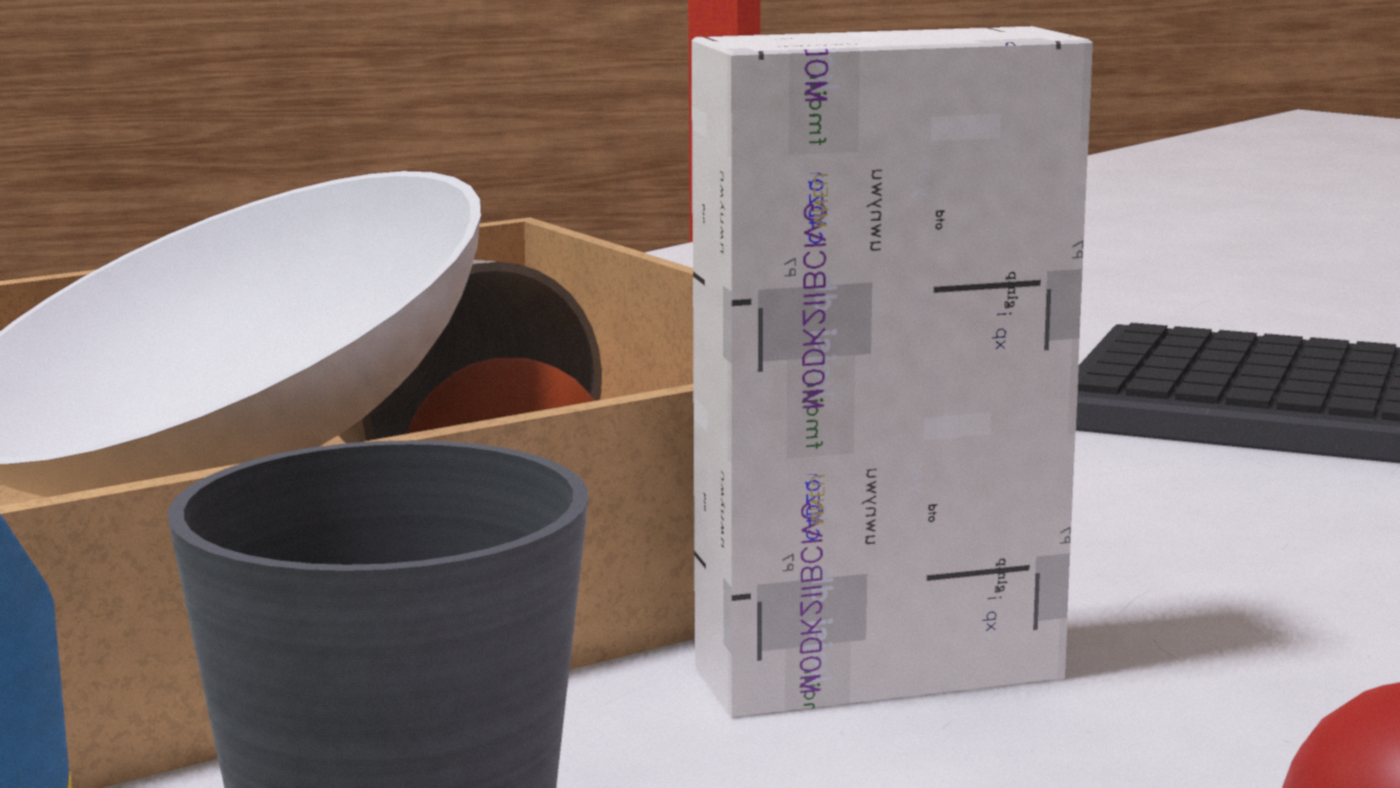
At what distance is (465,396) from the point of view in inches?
25.36

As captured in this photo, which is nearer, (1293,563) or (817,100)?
(817,100)

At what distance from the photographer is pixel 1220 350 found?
0.88 m

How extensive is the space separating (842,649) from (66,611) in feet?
0.66

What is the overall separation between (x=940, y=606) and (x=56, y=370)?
0.30m

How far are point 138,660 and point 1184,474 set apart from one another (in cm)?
40.2

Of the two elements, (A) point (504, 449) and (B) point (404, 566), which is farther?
(A) point (504, 449)

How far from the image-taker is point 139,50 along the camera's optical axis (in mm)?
3355

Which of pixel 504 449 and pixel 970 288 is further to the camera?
pixel 970 288

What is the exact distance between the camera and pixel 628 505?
0.60 m

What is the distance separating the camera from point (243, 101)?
340.8cm

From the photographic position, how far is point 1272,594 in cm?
65.5

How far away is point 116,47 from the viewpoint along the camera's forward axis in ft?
10.98

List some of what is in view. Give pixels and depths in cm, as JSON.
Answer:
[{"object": "box", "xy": [885, 360], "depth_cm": 55.2}]

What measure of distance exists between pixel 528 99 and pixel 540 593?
315.0cm

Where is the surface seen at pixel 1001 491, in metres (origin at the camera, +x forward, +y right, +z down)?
(0.571, 0.081, 0.026)

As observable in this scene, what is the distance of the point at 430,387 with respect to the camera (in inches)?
31.03

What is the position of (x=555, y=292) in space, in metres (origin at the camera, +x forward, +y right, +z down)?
(0.710, -0.048, -0.034)
